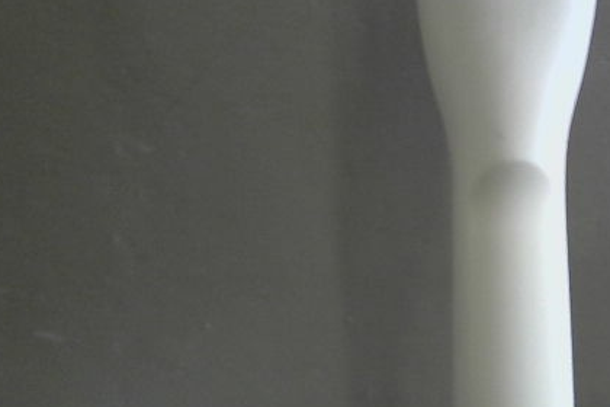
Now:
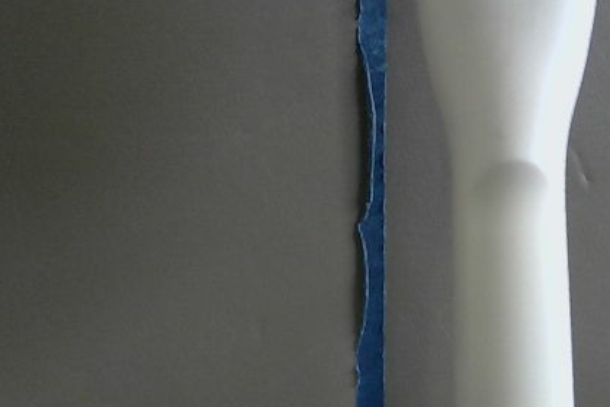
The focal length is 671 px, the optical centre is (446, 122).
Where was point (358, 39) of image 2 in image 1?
out of view
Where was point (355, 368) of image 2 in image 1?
out of view
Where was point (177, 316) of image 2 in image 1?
hidden
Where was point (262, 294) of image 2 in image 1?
out of view
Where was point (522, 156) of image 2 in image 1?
moved
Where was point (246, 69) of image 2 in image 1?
[608, 13]
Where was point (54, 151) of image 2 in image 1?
hidden
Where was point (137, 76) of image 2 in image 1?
hidden
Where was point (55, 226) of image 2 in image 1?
hidden
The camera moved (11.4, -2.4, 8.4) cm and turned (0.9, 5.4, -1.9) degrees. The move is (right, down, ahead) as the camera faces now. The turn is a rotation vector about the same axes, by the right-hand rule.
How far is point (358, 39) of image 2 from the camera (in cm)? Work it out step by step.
In image 1: out of view, so can't triangulate
Depth by eye ≈ 23.3 cm
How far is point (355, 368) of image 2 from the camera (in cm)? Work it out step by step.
In image 1: out of view, so can't triangulate
Depth by eye ≈ 24.3 cm
